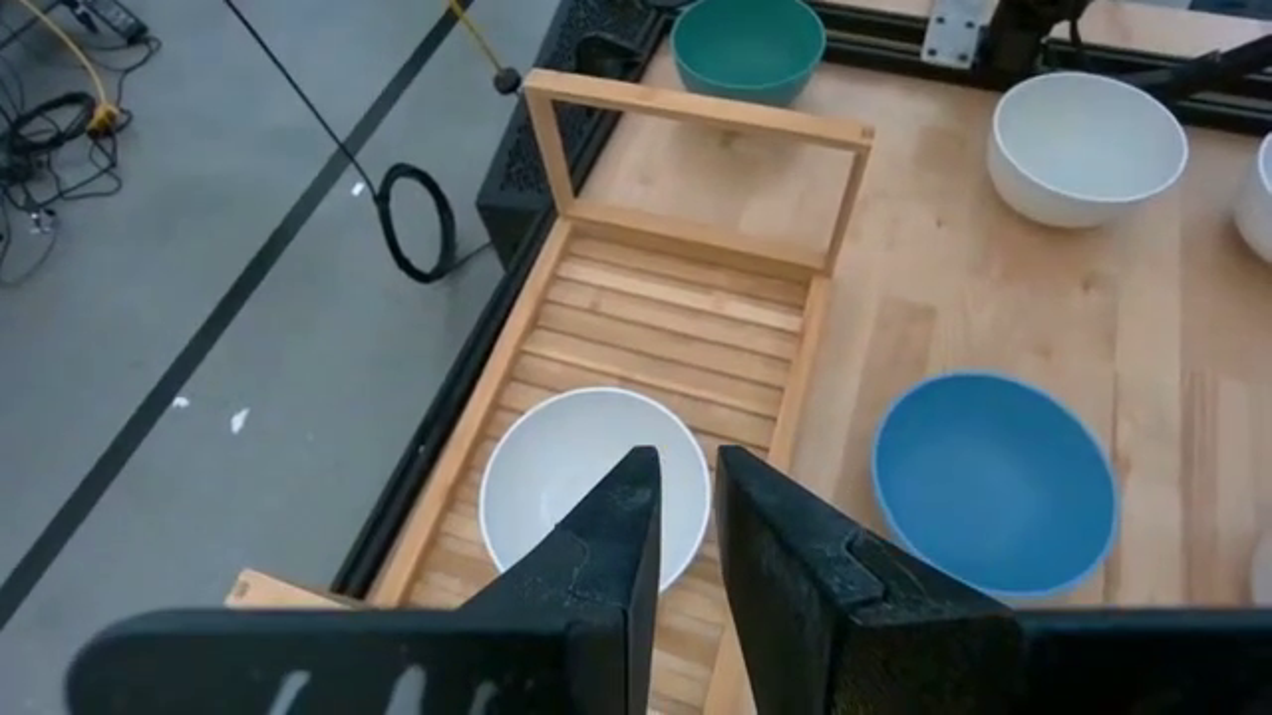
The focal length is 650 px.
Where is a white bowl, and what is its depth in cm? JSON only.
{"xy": [1088, 142], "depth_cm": 58.9}
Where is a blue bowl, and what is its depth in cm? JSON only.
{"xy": [996, 485], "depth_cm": 46.2}
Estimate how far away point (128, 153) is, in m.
1.932
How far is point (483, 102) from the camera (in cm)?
193.2
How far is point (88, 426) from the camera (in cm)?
149.9
